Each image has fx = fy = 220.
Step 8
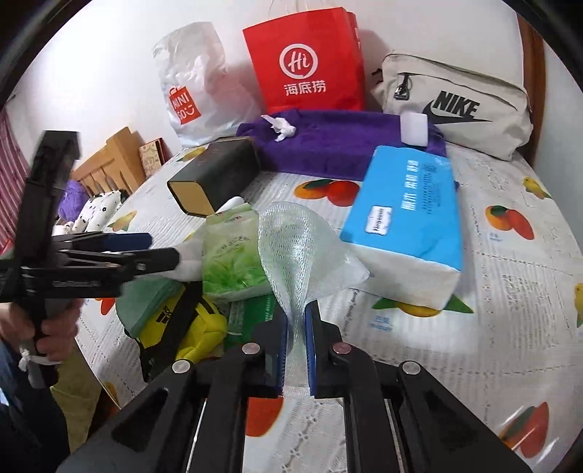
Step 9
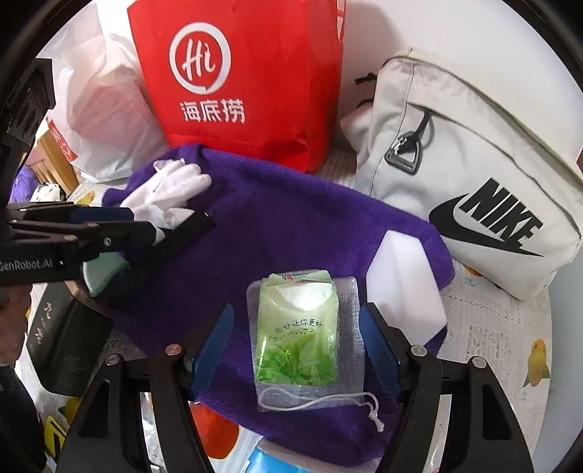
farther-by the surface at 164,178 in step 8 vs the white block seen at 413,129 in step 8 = 17.0 cm
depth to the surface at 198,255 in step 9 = 20.3 cm
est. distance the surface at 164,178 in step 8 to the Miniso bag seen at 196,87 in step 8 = 22.4 cm
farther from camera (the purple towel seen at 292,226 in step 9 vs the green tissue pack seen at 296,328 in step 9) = The purple towel
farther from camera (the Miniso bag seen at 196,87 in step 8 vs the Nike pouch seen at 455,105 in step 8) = The Miniso bag
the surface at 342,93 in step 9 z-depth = 24.6 cm
